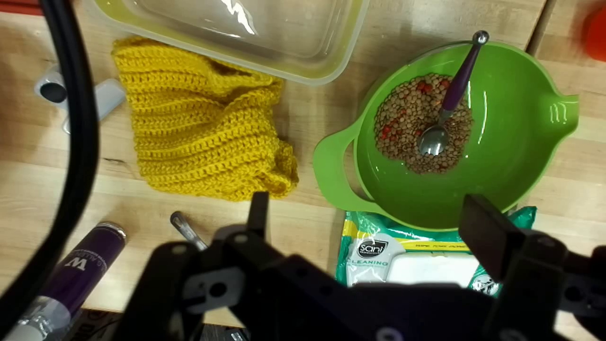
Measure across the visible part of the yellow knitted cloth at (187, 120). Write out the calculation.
Actual span ≈ 15.4 cm
Edges: (133, 130), (271, 106)
Span in the image = √((271 − 133)² + (130 − 106)²) = 140 px
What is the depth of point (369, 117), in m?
0.366
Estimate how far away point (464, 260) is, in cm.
43.1
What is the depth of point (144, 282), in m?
0.093
